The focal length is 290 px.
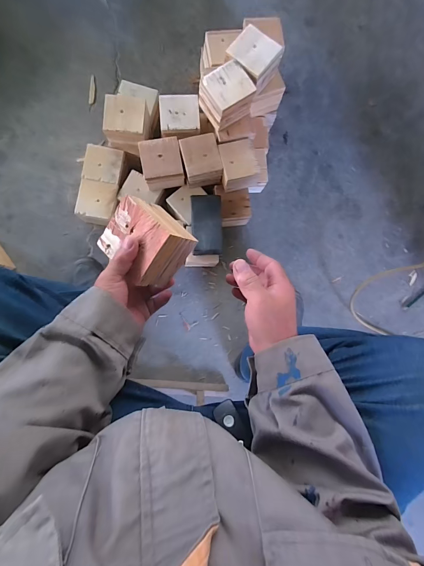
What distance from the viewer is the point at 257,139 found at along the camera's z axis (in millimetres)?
772

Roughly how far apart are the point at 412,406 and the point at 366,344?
0.323 ft

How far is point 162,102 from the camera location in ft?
2.240

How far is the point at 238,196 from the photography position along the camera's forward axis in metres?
0.752

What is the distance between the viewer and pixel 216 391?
0.758 m

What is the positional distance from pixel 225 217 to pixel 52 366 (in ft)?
1.763

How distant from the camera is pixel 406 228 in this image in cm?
85.4

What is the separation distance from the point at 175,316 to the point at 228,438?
0.544 metres

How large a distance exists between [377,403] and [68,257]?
0.792 metres

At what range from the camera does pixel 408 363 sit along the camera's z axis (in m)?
0.366

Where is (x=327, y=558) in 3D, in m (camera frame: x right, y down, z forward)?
(0.074, 0.175, 0.187)

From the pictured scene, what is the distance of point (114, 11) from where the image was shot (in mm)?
880

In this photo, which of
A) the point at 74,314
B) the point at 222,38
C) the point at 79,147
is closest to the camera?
the point at 74,314

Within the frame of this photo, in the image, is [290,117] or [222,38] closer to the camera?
[222,38]

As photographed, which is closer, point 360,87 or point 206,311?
point 206,311

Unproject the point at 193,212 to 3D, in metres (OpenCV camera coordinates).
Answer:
(-0.044, -0.170, 0.711)

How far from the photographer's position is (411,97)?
89.9 cm

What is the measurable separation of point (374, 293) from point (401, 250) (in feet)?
0.504

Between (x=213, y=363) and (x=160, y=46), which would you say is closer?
(x=213, y=363)

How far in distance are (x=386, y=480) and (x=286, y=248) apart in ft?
1.902

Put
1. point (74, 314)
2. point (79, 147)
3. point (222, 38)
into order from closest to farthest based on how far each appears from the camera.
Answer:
point (74, 314) → point (222, 38) → point (79, 147)

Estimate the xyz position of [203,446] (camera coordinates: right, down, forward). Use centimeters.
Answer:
(-0.7, 14.2, 25.5)

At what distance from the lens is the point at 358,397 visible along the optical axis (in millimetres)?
374
